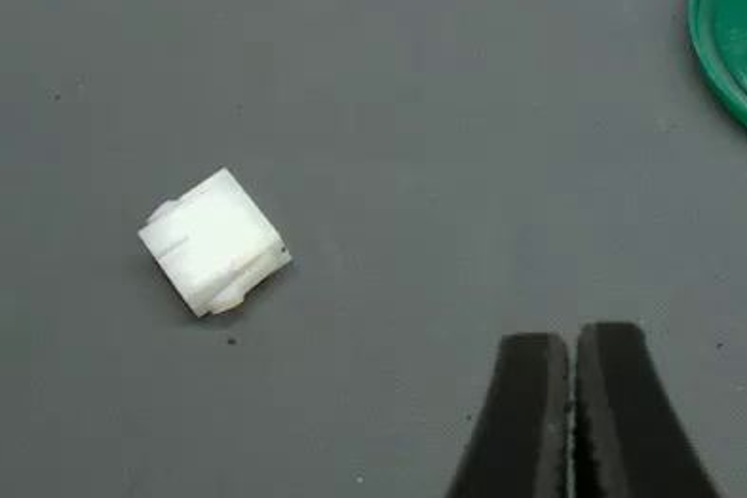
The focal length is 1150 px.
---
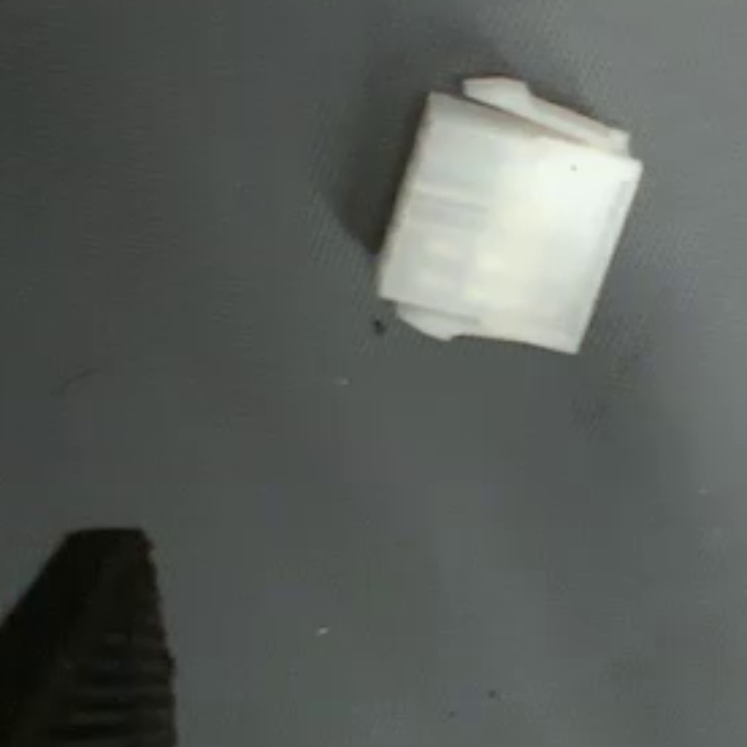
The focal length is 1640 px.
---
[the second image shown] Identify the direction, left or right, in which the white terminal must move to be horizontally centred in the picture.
left
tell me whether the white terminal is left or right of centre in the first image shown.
left
